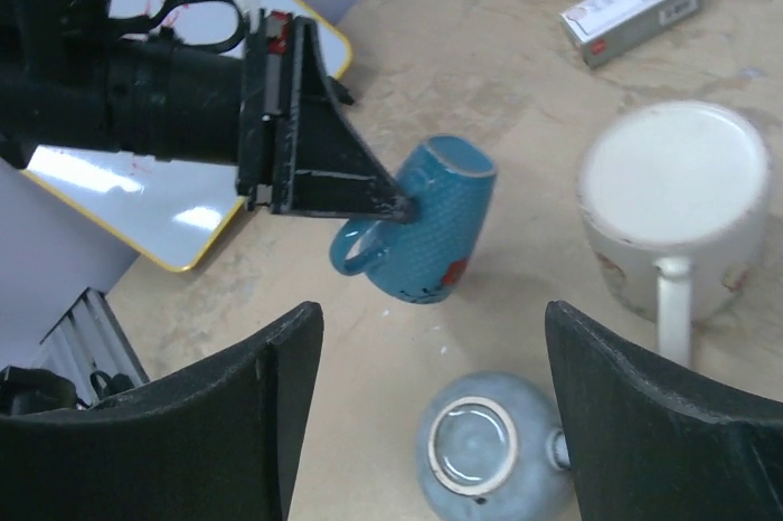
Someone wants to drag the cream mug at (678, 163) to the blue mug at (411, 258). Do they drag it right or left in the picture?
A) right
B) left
B)
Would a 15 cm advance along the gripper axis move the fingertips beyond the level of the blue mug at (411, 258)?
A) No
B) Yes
B)
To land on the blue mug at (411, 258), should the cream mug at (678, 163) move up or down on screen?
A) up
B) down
B)
